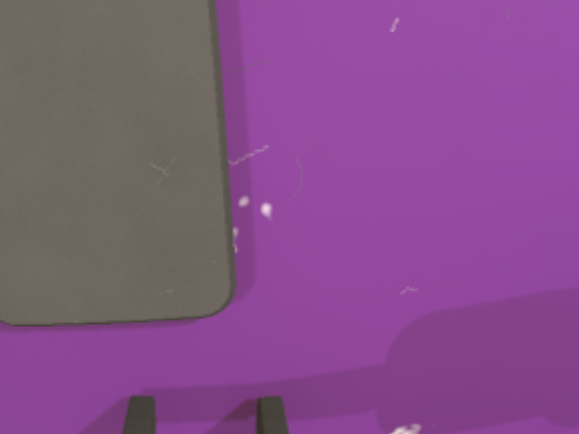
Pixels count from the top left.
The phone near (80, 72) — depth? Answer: approximately 0.119 metres
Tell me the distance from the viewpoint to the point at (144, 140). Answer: approximately 0.127 metres
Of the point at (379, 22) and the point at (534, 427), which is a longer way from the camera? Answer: the point at (534, 427)
